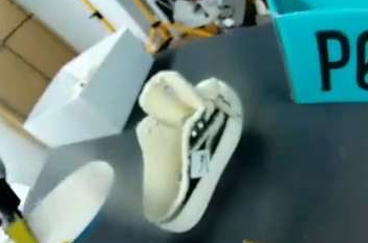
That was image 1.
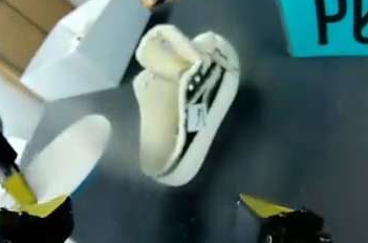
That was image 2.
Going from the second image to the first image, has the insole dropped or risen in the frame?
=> Dropped.
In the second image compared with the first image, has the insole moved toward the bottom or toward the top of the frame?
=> Toward the top.
